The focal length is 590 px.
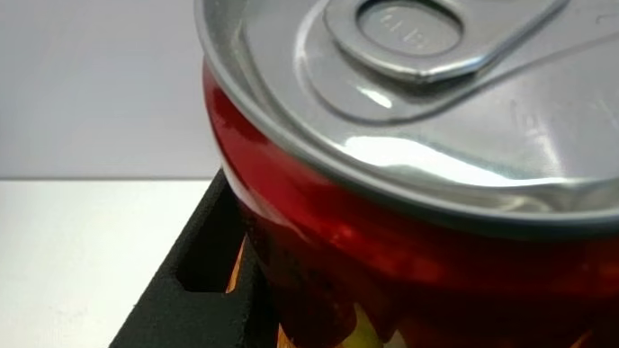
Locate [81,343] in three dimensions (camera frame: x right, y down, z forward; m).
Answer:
(-0.126, 0.094, 0.352)

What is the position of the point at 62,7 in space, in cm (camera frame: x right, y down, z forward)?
(-10.8, -7.4, 26.9)

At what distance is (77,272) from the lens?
1.245 feet

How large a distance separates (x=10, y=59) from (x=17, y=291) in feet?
0.497

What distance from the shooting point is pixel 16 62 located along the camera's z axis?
1.028ft

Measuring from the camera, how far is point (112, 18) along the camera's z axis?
269 mm

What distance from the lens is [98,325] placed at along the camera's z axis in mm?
355

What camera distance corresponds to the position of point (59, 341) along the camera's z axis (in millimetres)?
357

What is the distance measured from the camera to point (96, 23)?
10.78 inches

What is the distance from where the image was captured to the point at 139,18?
10.45 inches

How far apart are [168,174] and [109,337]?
0.103m

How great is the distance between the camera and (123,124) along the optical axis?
0.347 metres

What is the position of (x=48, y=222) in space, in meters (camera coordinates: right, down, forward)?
(-0.169, 0.031, 0.408)

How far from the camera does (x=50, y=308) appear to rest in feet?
1.215
